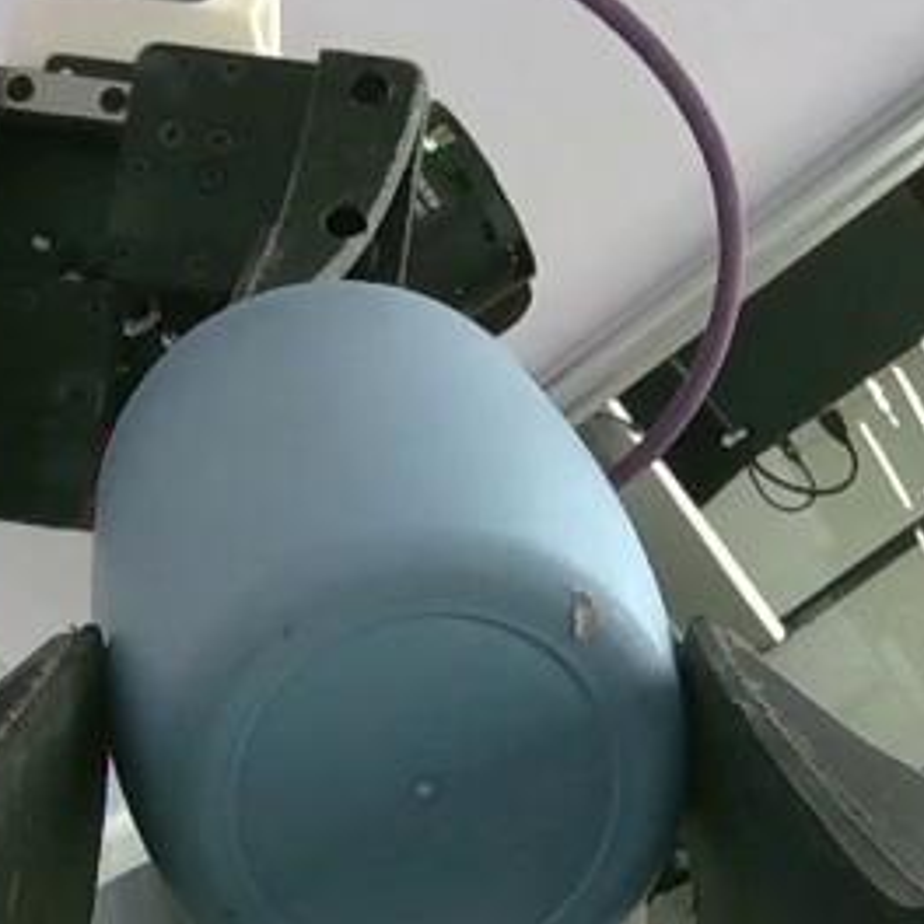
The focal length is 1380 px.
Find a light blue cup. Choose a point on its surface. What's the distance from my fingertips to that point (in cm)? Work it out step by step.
Where the fingertips would meet: at (400, 657), depth ~ 14.9 cm
Light blue cup: at (376, 600), depth ~ 12.2 cm
Ahead = object depth - fingertip depth = 12.2 - 14.9 = -2.7 cm
Right of the fingertips ~ -0.2 cm
Down from the fingertips ~ -0.8 cm
Total distance = sqrt(ahead**2 + right**2 + down**2) = sqrt((-2.7)**2 + (-0.2)**2 + (-0.8)**2) = 2.8 cm
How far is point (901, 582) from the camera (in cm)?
476.1
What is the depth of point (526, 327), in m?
0.845
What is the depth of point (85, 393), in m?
0.264
